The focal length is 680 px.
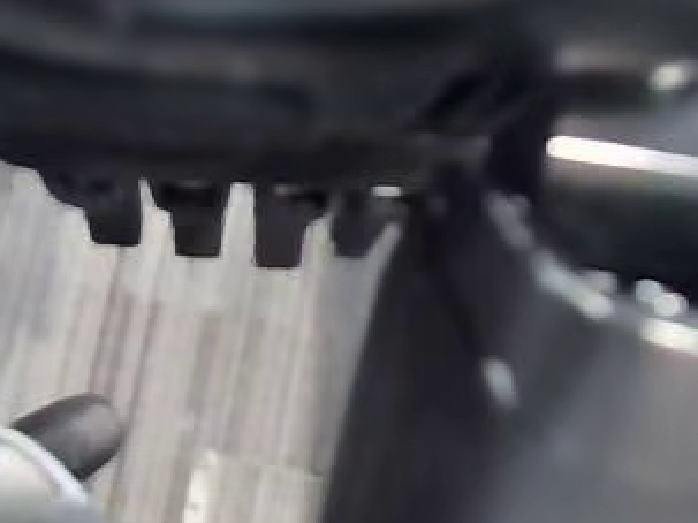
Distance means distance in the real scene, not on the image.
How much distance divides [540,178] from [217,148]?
28mm

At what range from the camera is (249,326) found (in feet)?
2.080

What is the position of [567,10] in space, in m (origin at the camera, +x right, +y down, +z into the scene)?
(0.015, -0.018, 0.055)

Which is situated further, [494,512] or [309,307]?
[309,307]

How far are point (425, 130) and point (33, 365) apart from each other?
0.579 metres

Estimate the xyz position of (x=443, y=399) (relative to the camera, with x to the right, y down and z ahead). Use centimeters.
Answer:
(0.7, 1.1, 5.6)

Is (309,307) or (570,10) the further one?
(309,307)

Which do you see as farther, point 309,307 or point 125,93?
point 309,307

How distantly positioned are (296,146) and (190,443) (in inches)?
23.01

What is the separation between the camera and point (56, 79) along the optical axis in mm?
55

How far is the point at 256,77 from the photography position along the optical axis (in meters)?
0.055

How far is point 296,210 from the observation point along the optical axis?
0.365ft

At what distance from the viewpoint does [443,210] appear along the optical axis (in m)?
0.063

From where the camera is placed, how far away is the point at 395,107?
2.36 inches

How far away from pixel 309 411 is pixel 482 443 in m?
0.611

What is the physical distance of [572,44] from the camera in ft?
0.187

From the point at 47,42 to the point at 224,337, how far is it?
586mm

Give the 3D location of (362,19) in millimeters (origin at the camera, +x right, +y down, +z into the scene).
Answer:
(1, -18, 53)

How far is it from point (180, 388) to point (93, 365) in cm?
8.2

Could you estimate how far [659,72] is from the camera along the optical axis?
0.059 m

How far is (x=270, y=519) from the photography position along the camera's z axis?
623 mm
